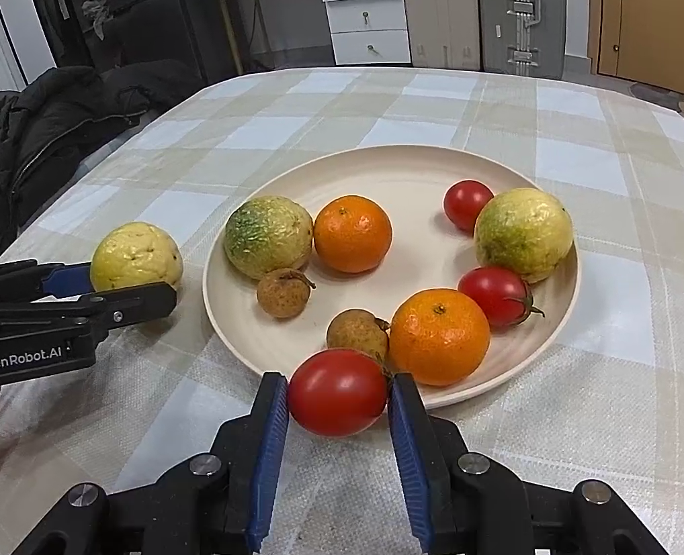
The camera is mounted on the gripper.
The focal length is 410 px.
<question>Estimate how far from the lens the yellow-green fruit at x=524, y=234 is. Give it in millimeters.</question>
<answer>179mm</answer>
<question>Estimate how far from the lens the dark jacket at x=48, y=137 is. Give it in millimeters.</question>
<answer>648mm</answer>
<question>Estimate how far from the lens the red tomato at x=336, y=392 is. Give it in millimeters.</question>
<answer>114mm</answer>
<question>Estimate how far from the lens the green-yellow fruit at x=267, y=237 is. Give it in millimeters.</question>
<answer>213mm</answer>
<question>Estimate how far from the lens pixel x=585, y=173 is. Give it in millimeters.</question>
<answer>287mm</answer>
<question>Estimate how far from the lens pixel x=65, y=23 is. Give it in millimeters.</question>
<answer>2196mm</answer>
